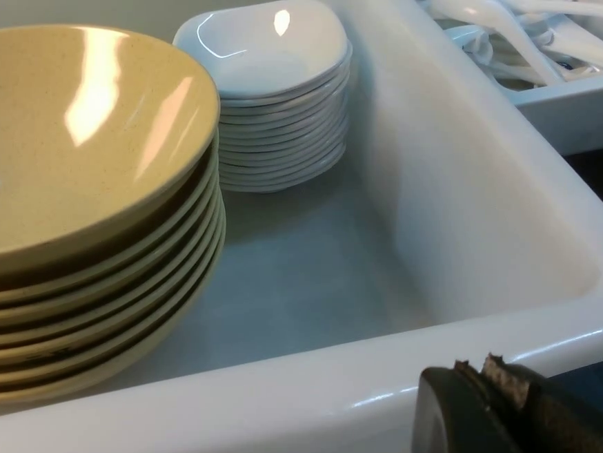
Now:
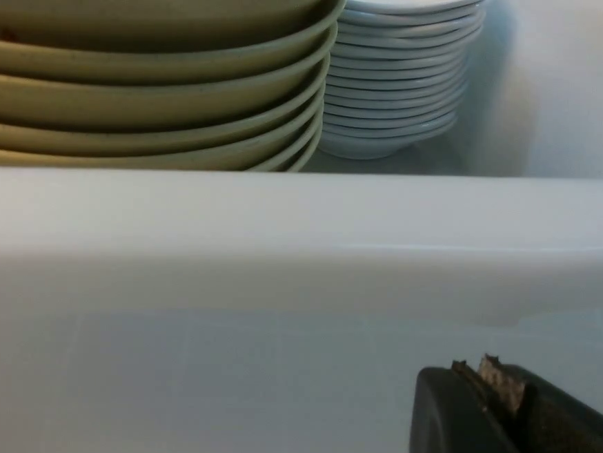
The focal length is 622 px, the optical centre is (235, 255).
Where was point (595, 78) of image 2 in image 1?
[431, 135]
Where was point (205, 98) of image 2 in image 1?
[125, 277]
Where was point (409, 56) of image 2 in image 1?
[291, 122]
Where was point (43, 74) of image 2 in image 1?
[6, 302]
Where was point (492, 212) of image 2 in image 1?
[308, 388]
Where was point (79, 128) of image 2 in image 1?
[40, 323]
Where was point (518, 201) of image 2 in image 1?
[324, 374]
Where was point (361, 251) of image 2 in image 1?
[229, 441]
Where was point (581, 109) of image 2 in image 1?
[427, 158]
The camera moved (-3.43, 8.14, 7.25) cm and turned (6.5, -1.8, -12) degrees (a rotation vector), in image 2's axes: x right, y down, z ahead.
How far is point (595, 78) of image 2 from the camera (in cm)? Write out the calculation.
In image 1: (431, 135)
Lens distortion: small
Corrected for the turn = (431, 135) rotated by (-6.5, 1.8, 12) degrees = (464, 251)
Disparity in y = 251 - 78 = 173 px
Pixels from centre = 251 - 255 = -4 px
Depth = (focal length · move down - pixels from centre · move ahead) / disparity = (622 · 8.14 - (-4) · 7.25) / 173 = (5063.08 - (-29)) / 173 = 5092.08 / 173 = 29.4 cm
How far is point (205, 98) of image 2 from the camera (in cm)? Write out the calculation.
In image 1: (125, 277)
Lens distortion: small
Corrected for the turn = (125, 277) rotated by (-6.5, 1.8, 12) degrees = (135, 326)
Disparity in y = 326 - 98 = 228 px
Pixels from centre = 326 - 255 = 71 px
Depth = (focal length · move down - pixels from centre · move ahead) / disparity = (622 · 8.14 - 71 · 7.25) / 228 = (5063.08 - 514.75) / 228 = 4548.33 / 228 = 19.9 cm
